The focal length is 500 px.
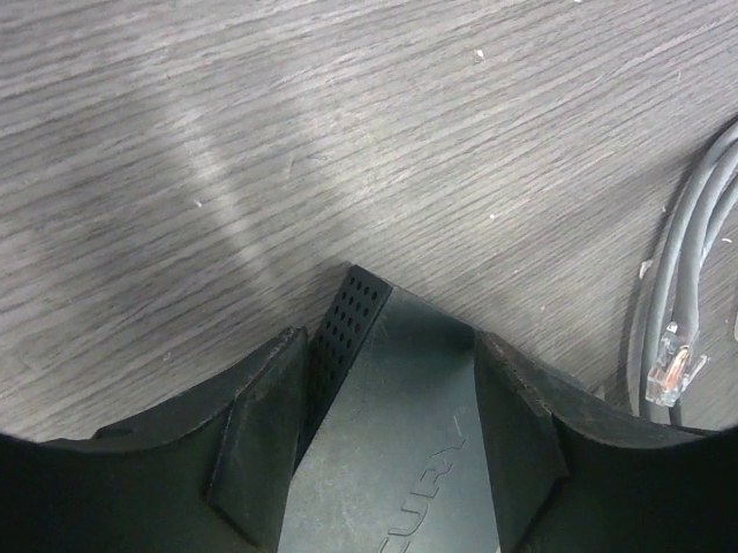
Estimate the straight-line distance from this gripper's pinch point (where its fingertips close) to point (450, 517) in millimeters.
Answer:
63

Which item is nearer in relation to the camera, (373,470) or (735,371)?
(373,470)

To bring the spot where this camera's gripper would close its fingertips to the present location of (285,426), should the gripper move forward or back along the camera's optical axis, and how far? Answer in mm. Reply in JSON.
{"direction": "back", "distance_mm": 31}

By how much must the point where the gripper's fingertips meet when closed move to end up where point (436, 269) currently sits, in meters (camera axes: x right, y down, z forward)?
(0.017, -0.021, 0.018)

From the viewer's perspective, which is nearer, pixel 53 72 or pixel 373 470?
pixel 53 72

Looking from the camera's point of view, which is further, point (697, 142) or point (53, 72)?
point (697, 142)

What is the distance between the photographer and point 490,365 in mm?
117

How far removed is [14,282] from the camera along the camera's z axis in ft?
0.382

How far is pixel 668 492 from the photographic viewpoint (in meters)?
0.045

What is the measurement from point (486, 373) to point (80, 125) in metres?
0.110

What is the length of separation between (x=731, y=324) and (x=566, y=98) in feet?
0.626

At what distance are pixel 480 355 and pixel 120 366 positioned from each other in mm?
94

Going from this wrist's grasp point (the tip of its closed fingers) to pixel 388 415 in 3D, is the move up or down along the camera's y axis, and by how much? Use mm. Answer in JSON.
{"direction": "down", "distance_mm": 21}

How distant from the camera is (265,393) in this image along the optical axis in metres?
0.102

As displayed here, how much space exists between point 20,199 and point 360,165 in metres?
0.082

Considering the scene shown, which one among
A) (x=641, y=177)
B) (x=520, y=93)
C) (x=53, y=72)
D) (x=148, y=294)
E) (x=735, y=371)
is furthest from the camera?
(x=735, y=371)

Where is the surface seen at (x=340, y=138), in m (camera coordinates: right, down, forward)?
(-0.008, -0.039, 0.140)

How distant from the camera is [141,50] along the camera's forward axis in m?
0.115

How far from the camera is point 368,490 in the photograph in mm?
143

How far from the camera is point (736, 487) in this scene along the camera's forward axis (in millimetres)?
36

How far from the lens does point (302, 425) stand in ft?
0.453

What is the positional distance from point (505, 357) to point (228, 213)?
79 millimetres

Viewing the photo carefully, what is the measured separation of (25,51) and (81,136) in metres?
0.018

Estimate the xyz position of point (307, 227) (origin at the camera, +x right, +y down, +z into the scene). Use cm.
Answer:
(-1.7, -1.4, 14.3)

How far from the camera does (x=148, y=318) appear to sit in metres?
0.131

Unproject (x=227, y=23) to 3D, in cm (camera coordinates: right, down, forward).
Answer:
(-3.4, -6.1, 12.1)

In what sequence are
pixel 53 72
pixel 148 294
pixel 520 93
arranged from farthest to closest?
pixel 520 93 → pixel 148 294 → pixel 53 72
